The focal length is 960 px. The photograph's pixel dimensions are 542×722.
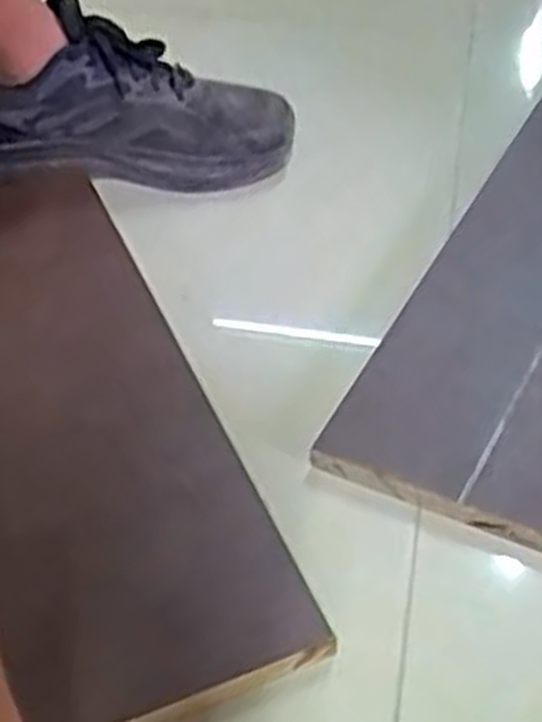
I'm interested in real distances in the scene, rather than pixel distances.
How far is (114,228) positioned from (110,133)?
8.8 cm

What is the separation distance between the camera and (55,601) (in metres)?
0.55

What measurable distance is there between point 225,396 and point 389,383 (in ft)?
0.36

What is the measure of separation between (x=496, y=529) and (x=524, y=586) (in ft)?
0.13

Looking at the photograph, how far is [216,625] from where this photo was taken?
1.771 ft

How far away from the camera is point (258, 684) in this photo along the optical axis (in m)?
0.50

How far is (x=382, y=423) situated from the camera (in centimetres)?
65.3

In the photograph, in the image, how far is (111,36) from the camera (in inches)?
31.82

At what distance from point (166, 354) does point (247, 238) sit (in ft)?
0.46

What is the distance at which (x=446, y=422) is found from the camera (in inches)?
24.78

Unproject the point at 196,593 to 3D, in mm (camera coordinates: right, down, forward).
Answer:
(-43, 136, 551)

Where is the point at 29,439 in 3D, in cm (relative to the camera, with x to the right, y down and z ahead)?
(-14.9, 5.2, 61.4)

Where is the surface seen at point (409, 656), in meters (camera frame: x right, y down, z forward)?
(0.077, 0.165, 0.514)

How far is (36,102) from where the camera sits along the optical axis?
78.7cm

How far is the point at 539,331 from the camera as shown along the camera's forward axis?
69.7cm

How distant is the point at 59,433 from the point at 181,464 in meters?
0.08

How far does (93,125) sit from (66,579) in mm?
412

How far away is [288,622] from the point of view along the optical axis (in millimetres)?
529
